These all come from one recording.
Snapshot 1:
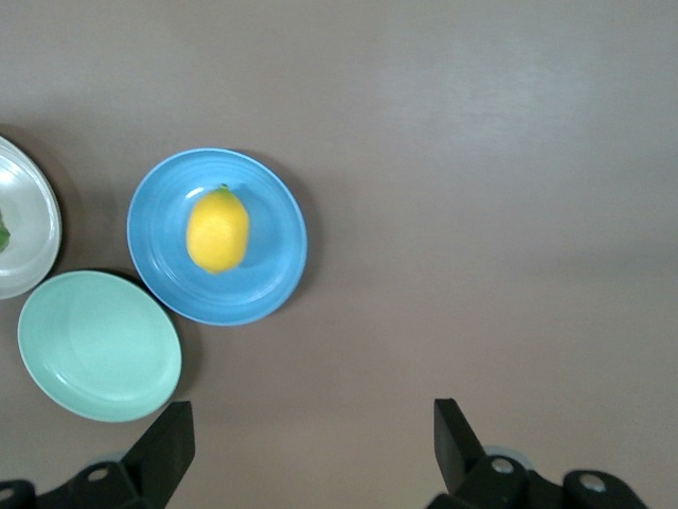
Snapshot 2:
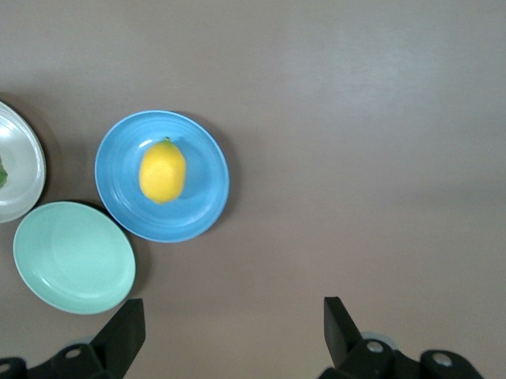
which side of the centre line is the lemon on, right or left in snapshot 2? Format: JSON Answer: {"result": "left"}
